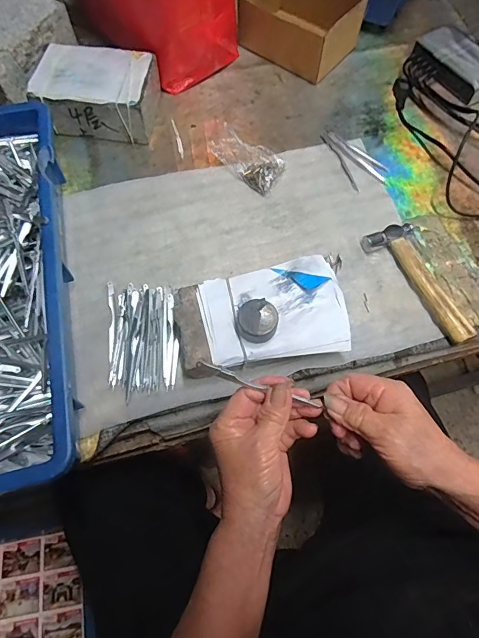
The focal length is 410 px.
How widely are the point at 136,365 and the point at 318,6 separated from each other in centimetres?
58.2

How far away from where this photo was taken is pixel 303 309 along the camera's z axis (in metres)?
0.412

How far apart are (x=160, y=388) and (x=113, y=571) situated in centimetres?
21.2

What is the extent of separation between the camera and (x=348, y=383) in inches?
13.10

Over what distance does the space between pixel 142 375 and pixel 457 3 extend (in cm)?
74.9

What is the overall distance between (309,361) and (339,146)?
0.309 m

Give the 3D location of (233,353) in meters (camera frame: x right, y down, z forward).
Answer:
(-0.006, 0.033, 0.395)

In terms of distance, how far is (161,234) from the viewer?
1.622 ft

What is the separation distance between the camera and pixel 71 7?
2.131ft

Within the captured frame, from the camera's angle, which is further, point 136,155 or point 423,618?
point 136,155

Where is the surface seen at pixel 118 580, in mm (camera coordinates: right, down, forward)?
(-131, 282, 444)

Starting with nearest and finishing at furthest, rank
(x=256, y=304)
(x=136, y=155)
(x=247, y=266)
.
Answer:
1. (x=256, y=304)
2. (x=247, y=266)
3. (x=136, y=155)

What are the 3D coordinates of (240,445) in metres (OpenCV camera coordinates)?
(0.001, 0.094, 0.306)

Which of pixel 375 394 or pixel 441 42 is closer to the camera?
pixel 375 394

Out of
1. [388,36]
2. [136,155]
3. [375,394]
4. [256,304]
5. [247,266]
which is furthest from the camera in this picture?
[388,36]

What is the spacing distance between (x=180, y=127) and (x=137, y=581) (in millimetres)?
561

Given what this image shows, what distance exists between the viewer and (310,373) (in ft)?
1.378

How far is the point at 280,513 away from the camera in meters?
0.305

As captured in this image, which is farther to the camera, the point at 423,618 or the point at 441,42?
the point at 441,42

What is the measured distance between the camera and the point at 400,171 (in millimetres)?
532

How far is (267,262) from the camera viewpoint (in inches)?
18.97

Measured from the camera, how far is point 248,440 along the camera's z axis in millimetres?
307

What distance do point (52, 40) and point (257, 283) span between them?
44.0 cm
